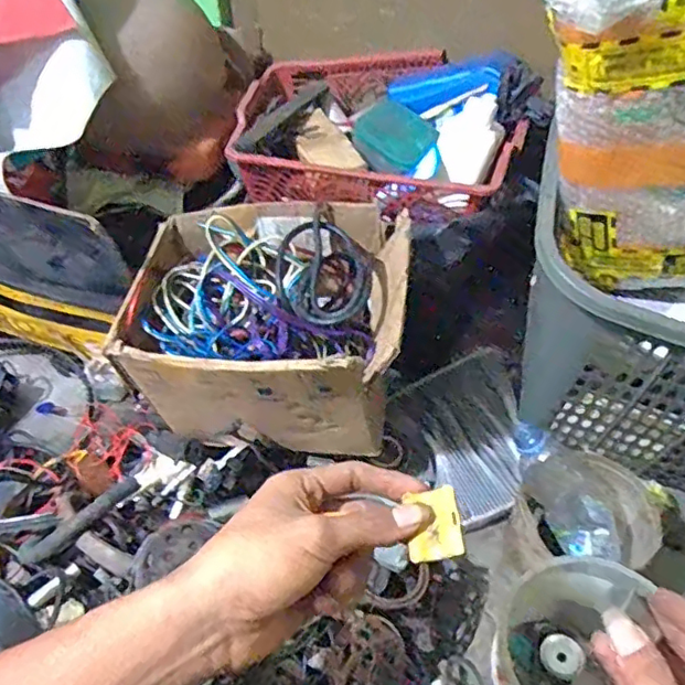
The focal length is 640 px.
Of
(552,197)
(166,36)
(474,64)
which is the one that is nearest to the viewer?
(552,197)

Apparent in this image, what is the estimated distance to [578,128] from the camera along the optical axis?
0.600m

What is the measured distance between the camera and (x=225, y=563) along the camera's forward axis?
0.298 meters

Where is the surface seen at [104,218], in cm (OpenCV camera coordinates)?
(-30.5, -15.8, 80.6)

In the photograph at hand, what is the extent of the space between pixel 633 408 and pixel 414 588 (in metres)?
0.305

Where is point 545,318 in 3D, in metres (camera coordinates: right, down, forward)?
(0.253, -0.030, 0.815)

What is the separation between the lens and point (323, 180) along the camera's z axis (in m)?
0.785

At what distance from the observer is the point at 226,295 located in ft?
2.353

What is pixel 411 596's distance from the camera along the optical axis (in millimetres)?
674

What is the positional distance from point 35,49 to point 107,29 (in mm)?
82

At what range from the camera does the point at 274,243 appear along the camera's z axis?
76.1 cm

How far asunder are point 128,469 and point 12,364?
270 millimetres

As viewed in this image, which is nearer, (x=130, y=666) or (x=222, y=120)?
(x=130, y=666)

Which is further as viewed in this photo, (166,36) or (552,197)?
(166,36)

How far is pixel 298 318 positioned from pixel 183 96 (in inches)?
13.61

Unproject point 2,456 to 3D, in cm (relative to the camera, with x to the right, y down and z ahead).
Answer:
(-43.4, 14.5, 78.5)

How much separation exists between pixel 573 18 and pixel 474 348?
0.418 m

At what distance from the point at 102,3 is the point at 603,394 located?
27.36 inches

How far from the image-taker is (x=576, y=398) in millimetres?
737

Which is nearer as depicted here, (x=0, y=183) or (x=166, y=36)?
(x=0, y=183)

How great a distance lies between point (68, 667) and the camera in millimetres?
281

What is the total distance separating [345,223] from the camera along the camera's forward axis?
2.445 ft

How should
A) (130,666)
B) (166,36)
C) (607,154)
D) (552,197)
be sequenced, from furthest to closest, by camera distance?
(166,36)
(552,197)
(607,154)
(130,666)
